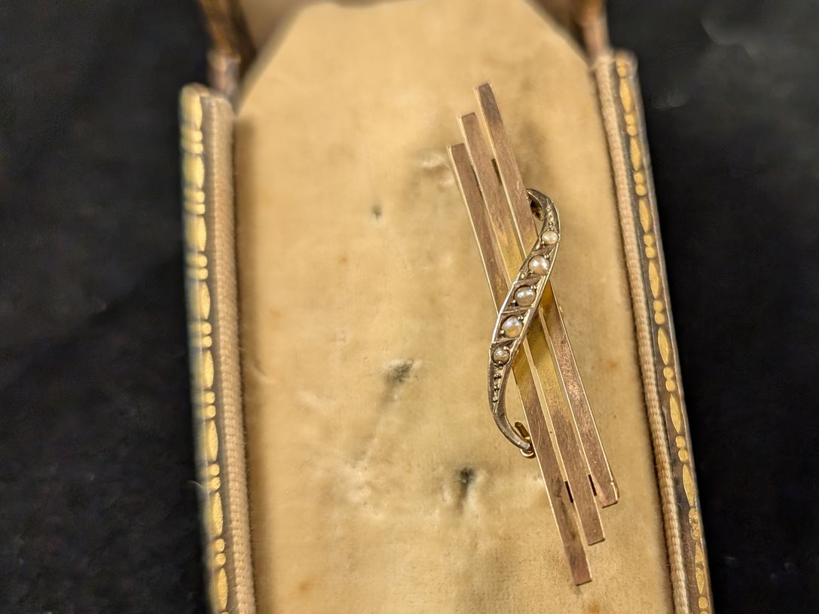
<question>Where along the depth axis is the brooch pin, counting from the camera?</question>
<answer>The brooch pin lies at roughly 9.7 cm from the camera.</answer>
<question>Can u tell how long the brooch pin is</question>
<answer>In the real world, the longest dimension of the brooch pin is about 4.4 cm.</answer>
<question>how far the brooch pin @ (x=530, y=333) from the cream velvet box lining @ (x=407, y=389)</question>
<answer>The actual distance between the brooch pin @ (x=530, y=333) and the cream velvet box lining @ (x=407, y=389) is close to 1.4 cm.</answer>
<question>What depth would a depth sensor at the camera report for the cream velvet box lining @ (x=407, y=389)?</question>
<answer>Judging by eye, the cream velvet box lining @ (x=407, y=389) is 10.2 cm from the camera.</answer>
